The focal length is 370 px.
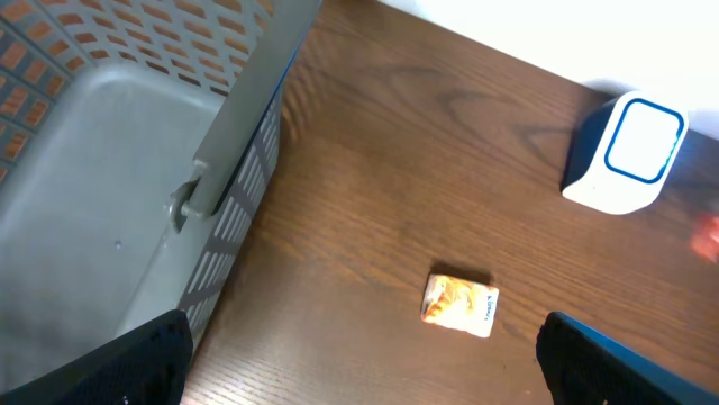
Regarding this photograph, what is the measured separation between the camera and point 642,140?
402 mm

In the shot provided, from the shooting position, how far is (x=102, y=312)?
36.0 centimetres

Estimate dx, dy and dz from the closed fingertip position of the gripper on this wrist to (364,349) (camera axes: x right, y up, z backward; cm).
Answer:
(0.3, -12.8, -30.7)

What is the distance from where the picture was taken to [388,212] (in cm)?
43.6

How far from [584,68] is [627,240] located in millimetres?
230

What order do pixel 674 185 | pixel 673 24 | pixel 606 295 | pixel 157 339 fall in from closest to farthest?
pixel 157 339 → pixel 673 24 → pixel 606 295 → pixel 674 185

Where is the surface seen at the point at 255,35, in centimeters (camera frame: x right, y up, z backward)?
(-8.4, 13.1, -28.4)

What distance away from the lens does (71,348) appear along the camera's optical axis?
0.350 metres

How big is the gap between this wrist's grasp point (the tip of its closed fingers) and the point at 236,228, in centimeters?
23.2

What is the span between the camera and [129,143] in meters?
0.396

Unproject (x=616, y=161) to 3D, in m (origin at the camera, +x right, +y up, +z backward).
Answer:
(0.284, 0.047, -0.405)

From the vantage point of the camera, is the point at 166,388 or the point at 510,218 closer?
the point at 166,388

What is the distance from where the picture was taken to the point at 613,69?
0.457 meters

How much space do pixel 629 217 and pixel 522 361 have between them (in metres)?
0.236

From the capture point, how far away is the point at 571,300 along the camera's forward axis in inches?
17.29

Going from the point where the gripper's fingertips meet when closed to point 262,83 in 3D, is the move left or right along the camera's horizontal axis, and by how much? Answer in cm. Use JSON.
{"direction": "left", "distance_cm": 4.3}

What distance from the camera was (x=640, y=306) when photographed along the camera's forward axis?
1.467 ft

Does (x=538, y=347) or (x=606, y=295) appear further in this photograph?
(x=606, y=295)

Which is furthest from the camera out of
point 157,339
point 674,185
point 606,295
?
point 674,185

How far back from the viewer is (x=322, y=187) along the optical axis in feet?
1.423

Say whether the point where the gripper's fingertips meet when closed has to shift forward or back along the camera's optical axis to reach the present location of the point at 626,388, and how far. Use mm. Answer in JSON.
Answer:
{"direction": "back", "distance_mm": 29}

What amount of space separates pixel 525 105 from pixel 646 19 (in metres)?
0.148

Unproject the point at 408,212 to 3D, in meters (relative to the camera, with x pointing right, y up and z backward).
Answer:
(0.055, -0.011, -0.439)

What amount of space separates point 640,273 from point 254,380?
482mm

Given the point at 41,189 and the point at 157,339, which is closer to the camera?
the point at 157,339

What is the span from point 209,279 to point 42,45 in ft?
0.952

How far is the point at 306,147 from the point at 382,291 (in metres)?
0.192
